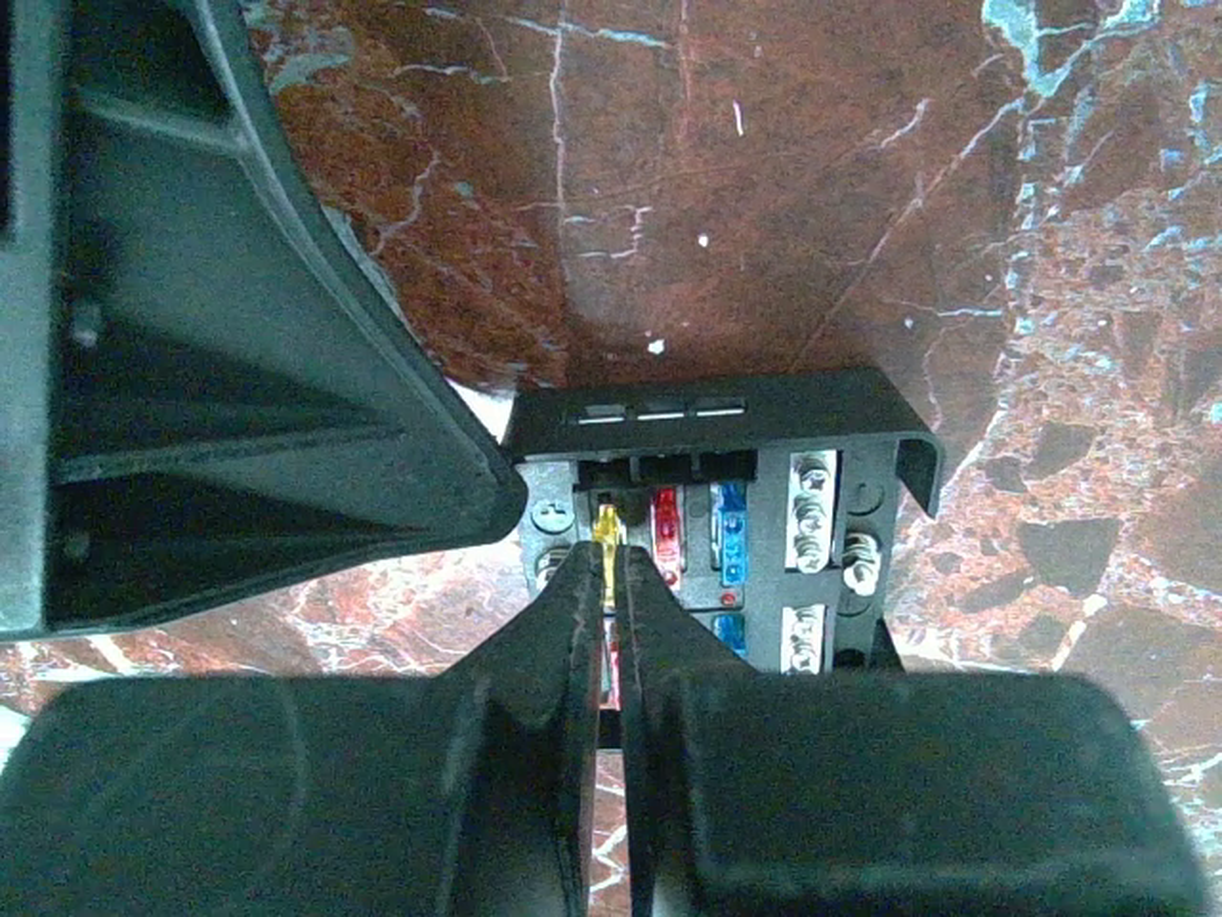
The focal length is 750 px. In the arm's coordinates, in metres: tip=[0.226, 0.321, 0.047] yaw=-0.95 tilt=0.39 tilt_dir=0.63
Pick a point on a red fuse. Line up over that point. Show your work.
Red fuse: at (663, 507)
Spot straight below the gripper: (590, 521)
Gap right in the picture ≈ 0.015 m
Gap up in the picture ≈ 0.007 m
Picture right, in the arm's axes = (cos(yaw), sin(yaw)) = (cos(-0.95), sin(-0.95)) = (0.582, -0.813)
Picture up, in the arm's axes = (-sin(yaw), cos(yaw)) = (0.813, 0.582)
Move = gap right × picture right + gap up × picture up = 0.015 × (0.582, -0.813) + 0.007 × (0.813, 0.582) = (0.014, -0.008) m
New position = tip + move = (0.226, 0.321) + (0.014, -0.008) = (0.240, 0.313) m
Length of the move = √(0.014² + (-0.008)²) = 0.016 m
Lined up before moving (within 0.02 m)? 0.016 < 0.02, so yes
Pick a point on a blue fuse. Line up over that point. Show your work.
Blue fuse: at (732, 497)
Spot straight below the gripper: (590, 521)
Gap right in the picture ≈ 0.029 m
Gap up in the picture ≈ 0.008 m
Picture right, in the arm's axes = (cos(yaw), sin(yaw)) = (cos(-0.95), sin(-0.95)) = (0.582, -0.813)
Picture up, in the arm's axes = (-sin(yaw), cos(yaw)) = (0.813, 0.582)
Move = gap right × picture right + gap up × picture up = 0.029 × (0.582, -0.813) + 0.008 × (0.813, 0.582) = (0.023, -0.019) m
New position = tip + move = (0.226, 0.321) + (0.023, -0.019) = (0.249, 0.302) m
Length of the move = √(0.023² + (-0.019)²) = 0.030 m
Lined up before moving (within 0.02 m)? 0.030 ≥ 0.02, so no
